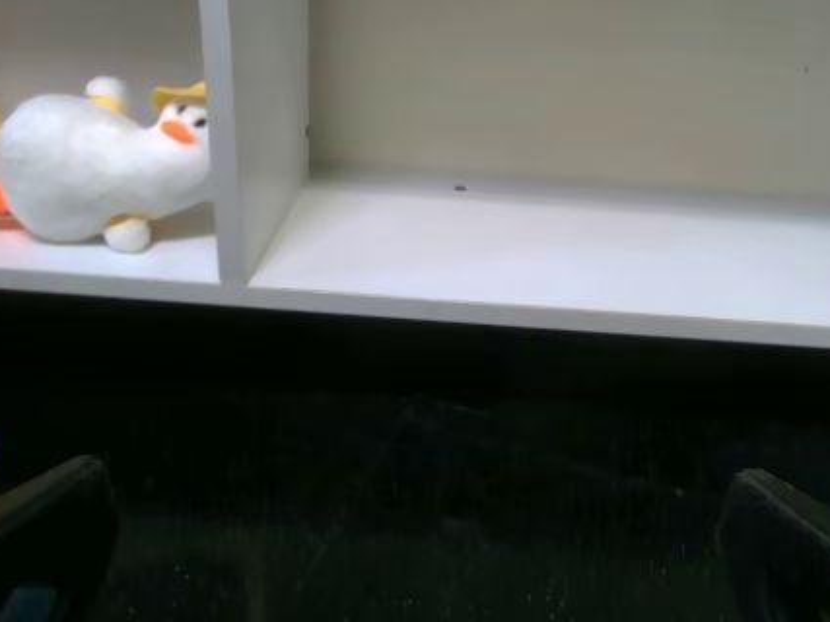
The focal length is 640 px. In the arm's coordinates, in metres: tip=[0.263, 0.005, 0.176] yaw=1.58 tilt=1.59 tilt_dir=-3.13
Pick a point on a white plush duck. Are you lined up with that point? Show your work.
White plush duck: pixel (92, 166)
Spot straight below the gripper: below the picture
Offset right in the picture ≈ -0.161 m
Offset up in the picture ≈ 0.220 m
Picture right, in the arm's axes = (cos(yaw), sin(yaw)) = (cos(1.58), sin(1.58)) = (-0.009, 1.000)
Picture up, in the arm's axes = (-sin(yaw), cos(yaw)) = (-1.000, -0.009)
Move = offset right · picture right + offset up · picture up = -0.161 · (-0.009, 1.000) + 0.220 · (-1.000, -0.009) = (-0.219, -0.163) m
Target = tip + move = (0.263, 0.005) + (-0.219, -0.163) = (0.044, -0.158) m
Distance to move = √((-0.219)² + (-0.163)²) = 0.273 m
Lined up (within 0.02 m)? 0.273 ≥ 0.02, so no
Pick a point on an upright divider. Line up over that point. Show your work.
Upright divider: pixel (251, 98)
Spot straight below the gripper: below the picture
Offset right in the picture ≈ -0.085 m
Offset up in the picture ≈ 0.236 m
Picture right, in the arm's axes = (cos(yaw), sin(yaw)) = (cos(1.58), sin(1.58)) = (-0.009, 1.000)
Picture up, in the arm's axes = (-sin(yaw), cos(yaw)) = (-1.000, -0.009)
Move = offset right · picture right + offset up · picture up = -0.085 · (-0.009, 1.000) + 0.236 · (-1.000, -0.009) = (-0.235, -0.087) m
Target = tip + move = (0.263, 0.005) + (-0.235, -0.087) = (0.028, -0.082) m
Distance to move = √((-0.235)² + (-0.087)²) = 0.251 m
Already lined up (within 0.02 m)? 0.251 ≥ 0.02, so no
